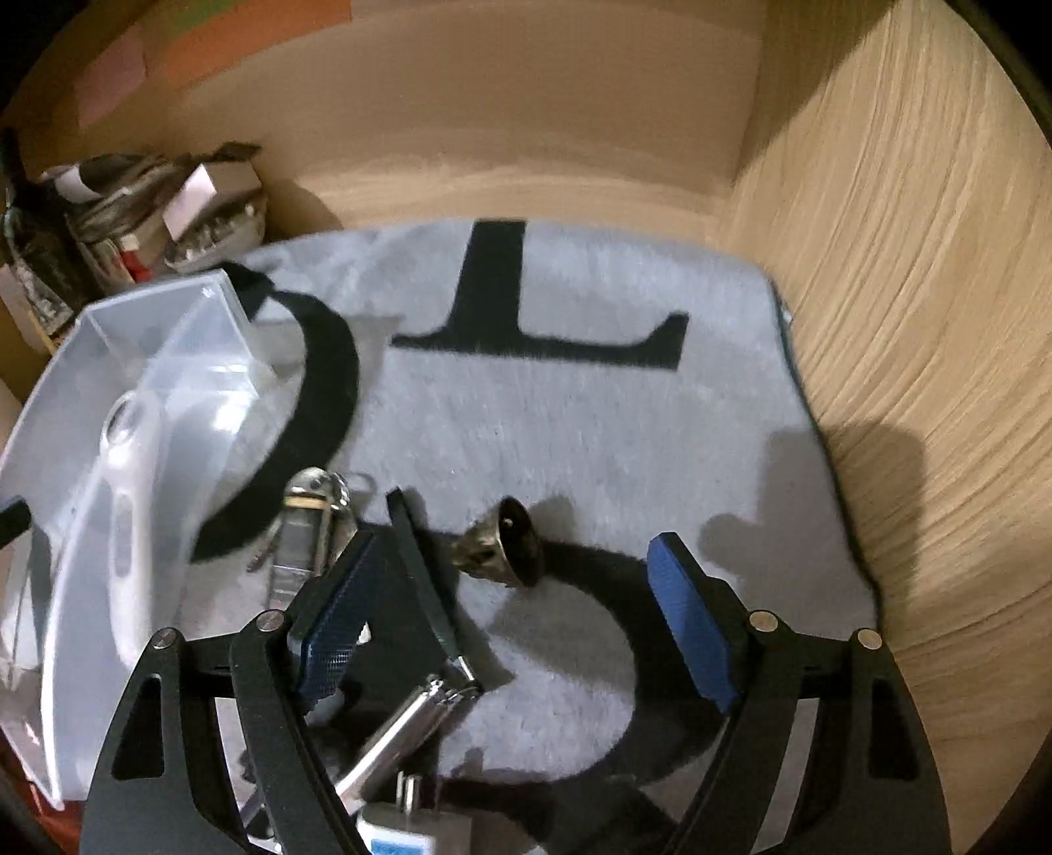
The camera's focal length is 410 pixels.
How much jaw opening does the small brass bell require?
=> 30mm
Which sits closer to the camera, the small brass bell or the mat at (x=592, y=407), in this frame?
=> the small brass bell
